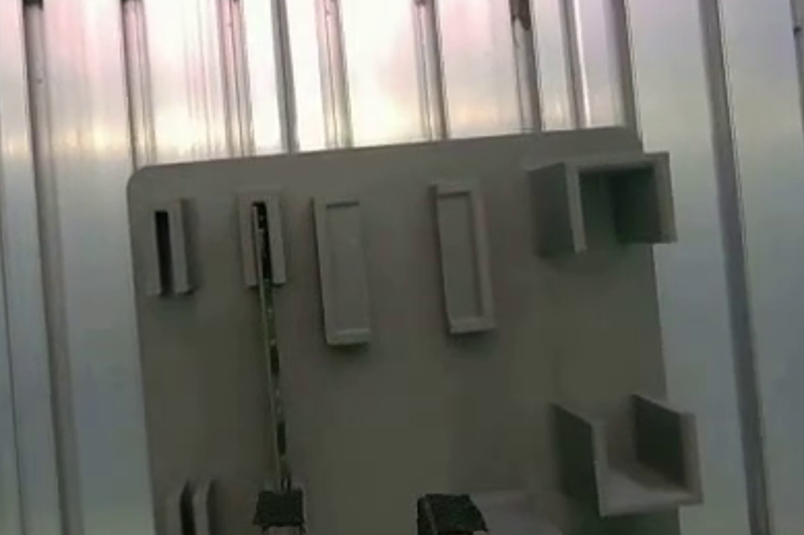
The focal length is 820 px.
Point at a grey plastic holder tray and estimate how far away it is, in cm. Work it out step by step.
Location: (468, 310)
Endpoints: (144, 394), (659, 348)
Apparent size = sqrt((659 - 144)**2 + (394 - 348)**2) = 517 px
Real size ~ 20.5 cm
Distance = focal length * real size / apparent size = 820 * 20.5 / 517 = 32.5 cm
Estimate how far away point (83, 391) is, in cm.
32.5
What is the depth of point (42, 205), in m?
0.33
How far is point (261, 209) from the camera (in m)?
0.30
